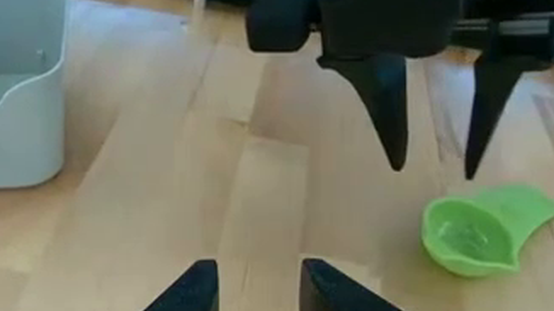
Q: ok so the spot at pixel (x=9, y=162) and the spot at pixel (x=191, y=124), which one is further away from the camera in this shot
A: the spot at pixel (x=191, y=124)
Q: ok so the spot at pixel (x=206, y=231) and the spot at pixel (x=367, y=177), which one is further away from the camera in this shot
A: the spot at pixel (x=367, y=177)
Q: Find the depth of the spot at pixel (x=471, y=170). I need it in inches.
A: approximately 12.3 inches
